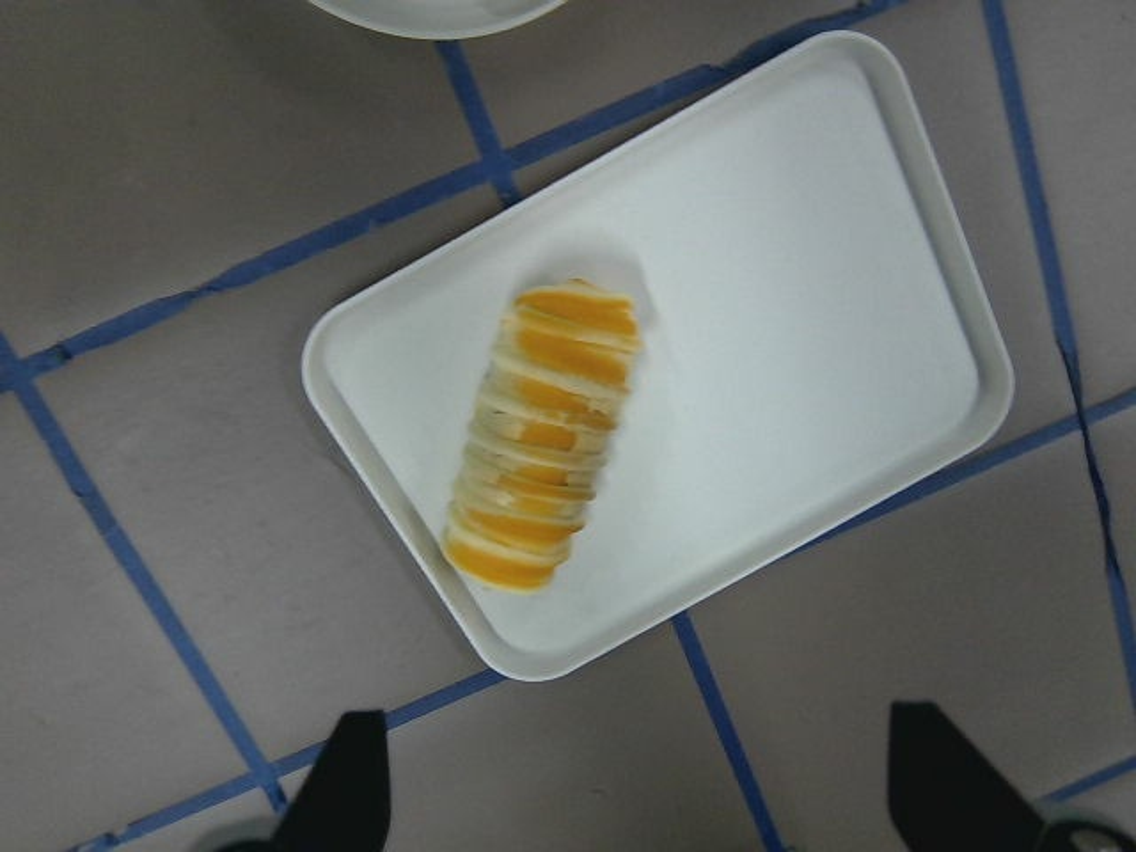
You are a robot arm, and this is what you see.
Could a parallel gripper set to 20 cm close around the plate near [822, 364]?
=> no
